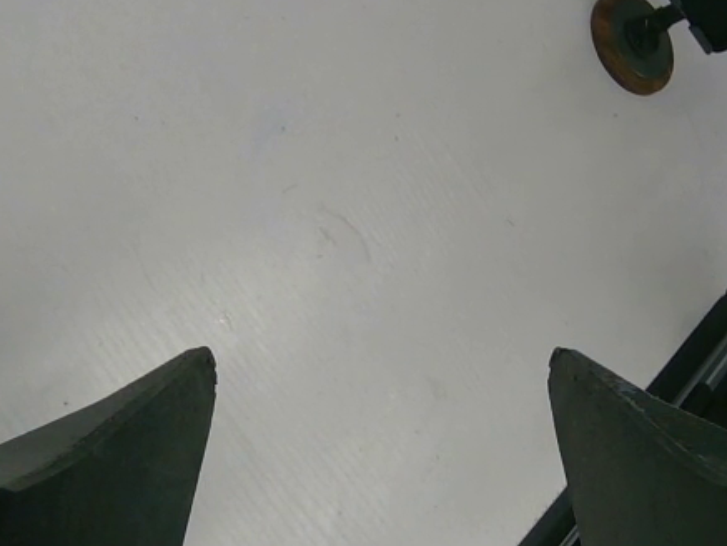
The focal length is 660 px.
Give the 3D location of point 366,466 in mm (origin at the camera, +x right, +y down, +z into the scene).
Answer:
(2, 113, 377)

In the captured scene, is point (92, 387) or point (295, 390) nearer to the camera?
point (92, 387)

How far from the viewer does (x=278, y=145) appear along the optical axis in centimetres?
39.0

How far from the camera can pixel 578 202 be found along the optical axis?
492 mm

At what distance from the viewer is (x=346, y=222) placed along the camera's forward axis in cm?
40.1

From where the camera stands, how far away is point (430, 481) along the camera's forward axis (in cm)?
39.4

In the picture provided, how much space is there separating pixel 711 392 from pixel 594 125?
235 mm

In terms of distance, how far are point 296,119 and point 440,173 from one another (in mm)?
104

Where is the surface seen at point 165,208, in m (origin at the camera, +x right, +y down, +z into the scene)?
(-0.106, -0.034, 0.354)

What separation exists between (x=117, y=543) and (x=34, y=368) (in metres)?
0.245

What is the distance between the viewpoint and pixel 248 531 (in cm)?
34.1

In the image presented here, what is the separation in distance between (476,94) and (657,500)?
0.413 metres

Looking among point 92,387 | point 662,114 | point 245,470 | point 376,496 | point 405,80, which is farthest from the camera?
point 662,114

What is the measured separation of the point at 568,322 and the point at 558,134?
145 mm

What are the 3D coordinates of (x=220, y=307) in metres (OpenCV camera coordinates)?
(-0.077, 0.019, 0.357)

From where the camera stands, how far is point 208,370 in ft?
0.485

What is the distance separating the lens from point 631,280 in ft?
1.653

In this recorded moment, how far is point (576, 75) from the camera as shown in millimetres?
516

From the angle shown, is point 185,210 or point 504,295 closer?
point 185,210

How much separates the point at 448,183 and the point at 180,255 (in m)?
0.185

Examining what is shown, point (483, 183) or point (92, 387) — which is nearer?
point (92, 387)

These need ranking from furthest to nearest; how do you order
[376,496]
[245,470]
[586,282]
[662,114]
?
[662,114]
[586,282]
[376,496]
[245,470]

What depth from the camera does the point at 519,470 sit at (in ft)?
1.395
